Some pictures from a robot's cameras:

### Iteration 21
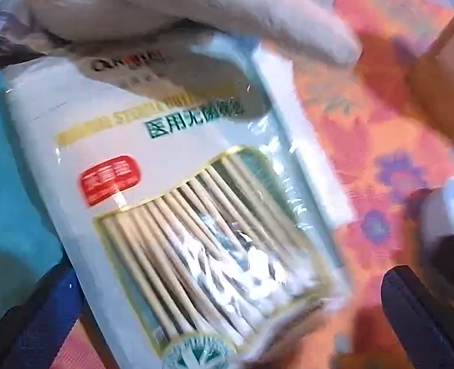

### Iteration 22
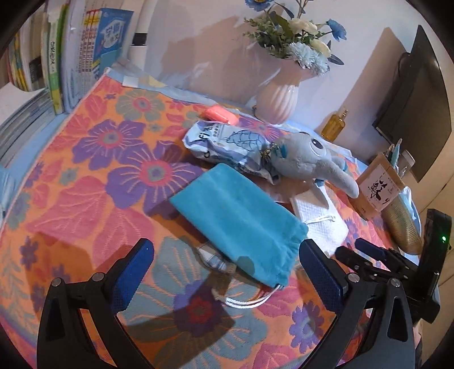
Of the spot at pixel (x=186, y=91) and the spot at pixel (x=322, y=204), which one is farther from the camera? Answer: Probably the spot at pixel (x=186, y=91).
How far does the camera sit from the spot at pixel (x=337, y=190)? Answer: That's 304 mm.
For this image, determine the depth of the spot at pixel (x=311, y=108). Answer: Somewhere near 461 mm.
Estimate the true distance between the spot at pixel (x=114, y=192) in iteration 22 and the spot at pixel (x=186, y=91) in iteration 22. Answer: Close to 345 mm.
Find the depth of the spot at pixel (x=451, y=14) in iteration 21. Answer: I'd estimate 331 mm.
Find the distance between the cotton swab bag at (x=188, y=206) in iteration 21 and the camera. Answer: Depth: 107 mm.
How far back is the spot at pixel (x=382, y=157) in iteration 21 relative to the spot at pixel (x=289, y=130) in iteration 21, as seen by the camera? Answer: Estimated 47 mm.
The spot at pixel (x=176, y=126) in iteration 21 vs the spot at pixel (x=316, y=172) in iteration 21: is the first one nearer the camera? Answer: Yes.
